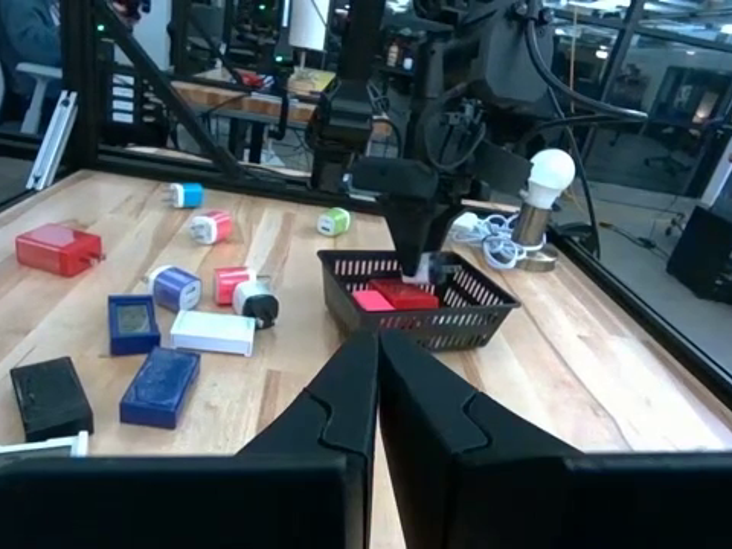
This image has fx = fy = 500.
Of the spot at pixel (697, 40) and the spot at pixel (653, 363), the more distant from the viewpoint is the spot at pixel (697, 40).
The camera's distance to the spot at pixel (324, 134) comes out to 27 inches.
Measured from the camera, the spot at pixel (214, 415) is 13 inches away.
